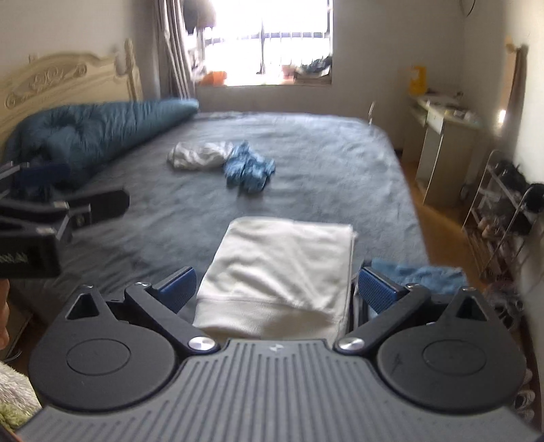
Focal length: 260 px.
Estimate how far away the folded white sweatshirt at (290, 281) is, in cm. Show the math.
True span ≈ 24.3 cm
Edge pixels: (204, 274), (350, 286)
Span in pixels = √((350 − 204)² + (286 − 274)²) = 146 px
Distance from the camera = focal length × true span / span in pixels = 260 × 24.3 / 146 = 43.3 cm
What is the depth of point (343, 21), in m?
1.72
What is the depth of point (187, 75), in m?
2.18
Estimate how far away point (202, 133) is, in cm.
148.8
